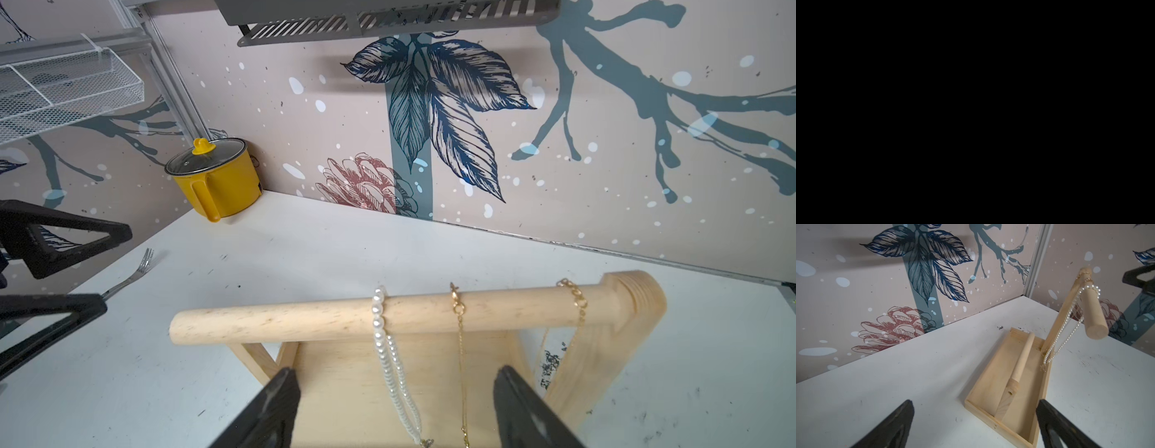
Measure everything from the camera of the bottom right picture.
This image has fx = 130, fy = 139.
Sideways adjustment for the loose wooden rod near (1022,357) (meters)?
0.084 m to the right to line up with the loose wooden rod near (1022,357).

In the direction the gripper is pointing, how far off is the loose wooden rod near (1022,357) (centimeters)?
The loose wooden rod near (1022,357): 11.7 cm.

